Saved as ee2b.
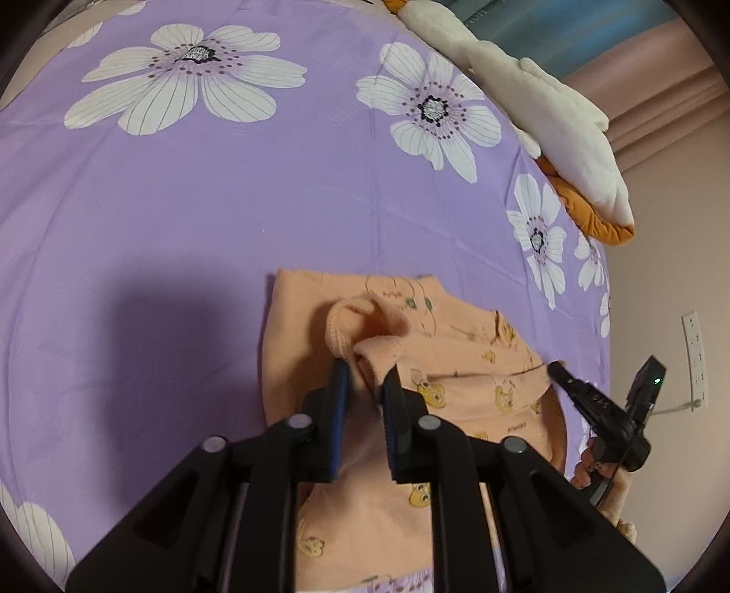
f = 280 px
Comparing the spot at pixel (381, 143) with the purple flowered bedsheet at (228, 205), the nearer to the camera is the purple flowered bedsheet at (228, 205).
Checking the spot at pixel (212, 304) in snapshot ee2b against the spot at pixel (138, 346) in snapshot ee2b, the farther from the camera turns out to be the spot at pixel (212, 304) in snapshot ee2b.
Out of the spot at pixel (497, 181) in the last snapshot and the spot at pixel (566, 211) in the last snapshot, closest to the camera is the spot at pixel (497, 181) in the last snapshot.
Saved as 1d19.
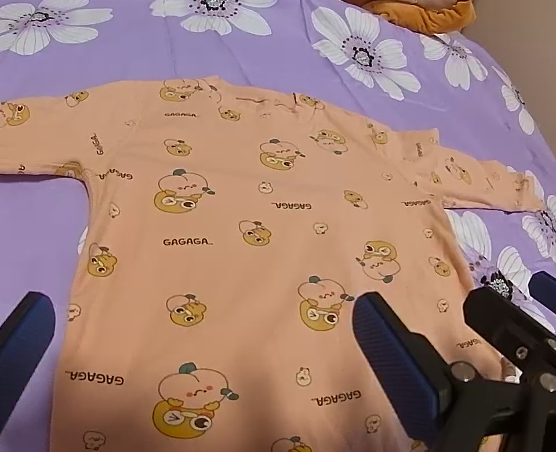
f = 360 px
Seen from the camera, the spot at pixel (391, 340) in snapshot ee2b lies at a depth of 131 mm.
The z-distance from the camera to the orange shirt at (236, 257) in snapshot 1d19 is 252 mm.
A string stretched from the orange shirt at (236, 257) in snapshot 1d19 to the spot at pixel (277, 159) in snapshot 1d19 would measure 122 mm.
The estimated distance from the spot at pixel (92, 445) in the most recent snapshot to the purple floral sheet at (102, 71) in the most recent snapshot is 384 mm.
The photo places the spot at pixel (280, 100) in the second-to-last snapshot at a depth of 204 mm.
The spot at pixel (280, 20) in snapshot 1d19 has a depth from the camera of 576 mm.
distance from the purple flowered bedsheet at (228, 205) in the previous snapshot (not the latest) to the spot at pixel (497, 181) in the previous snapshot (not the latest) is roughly 399 mm
